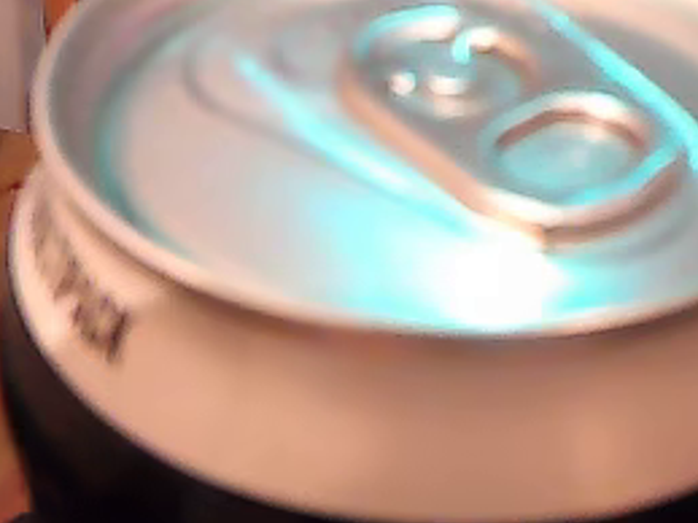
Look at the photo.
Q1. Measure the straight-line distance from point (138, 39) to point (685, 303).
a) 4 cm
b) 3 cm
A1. a) 4 cm

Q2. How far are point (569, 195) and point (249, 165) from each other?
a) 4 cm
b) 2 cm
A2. b) 2 cm

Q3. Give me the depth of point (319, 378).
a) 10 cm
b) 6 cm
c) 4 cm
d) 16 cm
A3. b) 6 cm

